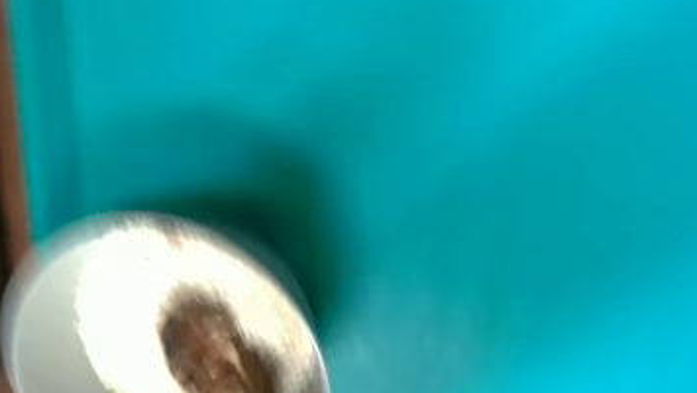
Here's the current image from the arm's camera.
Point (271, 336) is at a depth of 24 cm.
The camera depth at point (324, 146) is 24 cm.
Seen from the camera, point (421, 59) lies at a depth of 23 cm.
The distance from the camera to point (309, 32) is 23 cm.
The range from the camera to point (389, 48) is 23 cm.
Point (482, 276) sits 25 cm from the camera.
